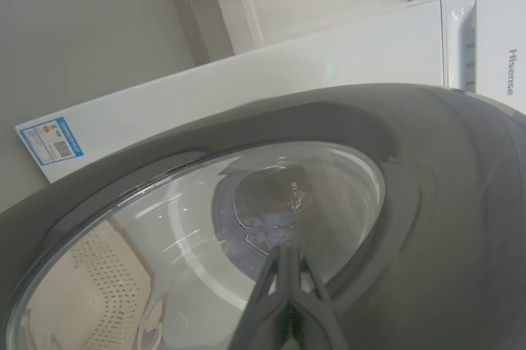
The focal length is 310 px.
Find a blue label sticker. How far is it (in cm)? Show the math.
Position in the image: (50, 140)
Opposite edges: (44, 122), (57, 161)
Size in pixels = √((57 − 44)² + (161 − 122)²) = 41 px
Actual size ≈ 6.8 cm
Distance = focal length × actual size ÷ size in pixels = 310 × 6.8 ÷ 41 = 51.4 cm
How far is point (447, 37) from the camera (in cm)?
32.2
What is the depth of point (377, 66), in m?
0.35
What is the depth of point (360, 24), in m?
0.33
